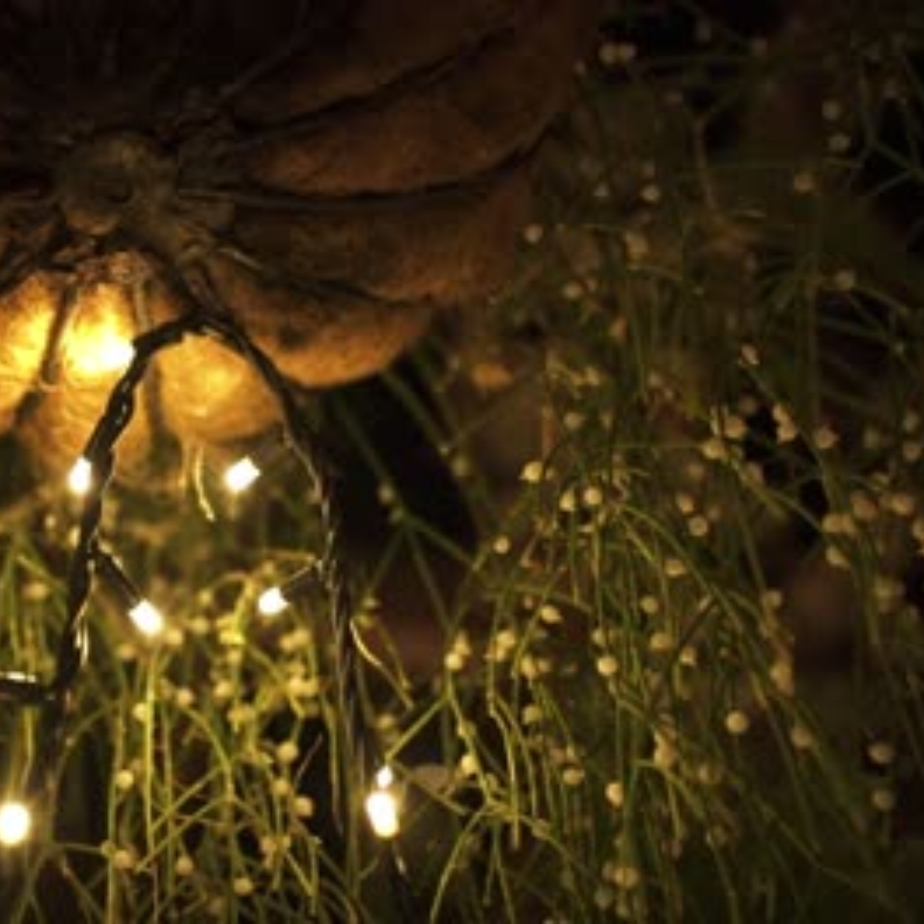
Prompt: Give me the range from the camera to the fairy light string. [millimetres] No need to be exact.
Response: 869

